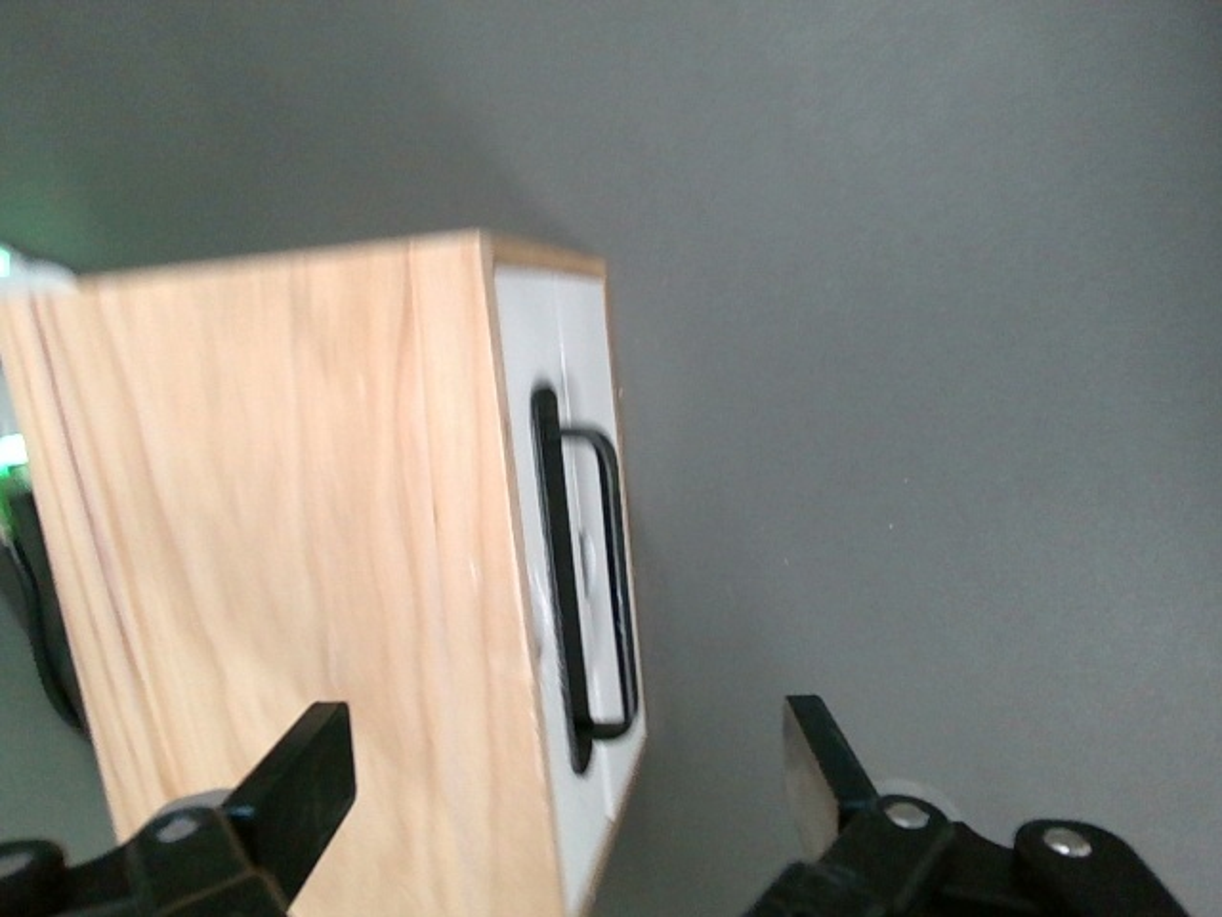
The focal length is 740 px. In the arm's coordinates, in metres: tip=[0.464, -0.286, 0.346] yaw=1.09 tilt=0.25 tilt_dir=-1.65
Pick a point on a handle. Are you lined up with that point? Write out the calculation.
Handle: pixel (587, 730)
Where the gripper would land: (719, 462)
Error right in the image ≈ -0.053 m
Error up in the image ≈ -0.115 m
Image right, in the arm's axes = (cos(yaw), sin(yaw)) = (cos(1.09), sin(1.09)) = (0.462, 0.887)
Image up, in the arm's axes = (-sin(yaw), cos(yaw)) = (-0.887, 0.462)
Move = error right × image right + error up × image up = -0.053 × (0.462, 0.887) + (-0.115) × (-0.887, 0.462) = (0.078, -0.100) m
New position = tip + move = (0.464, -0.286) + (0.078, -0.100) = (0.542, -0.386) m
Length of the move = √(0.078² + (-0.100)²) = 0.127 m
Lined up (within 0.02 m)? 0.127 ≥ 0.02, so no
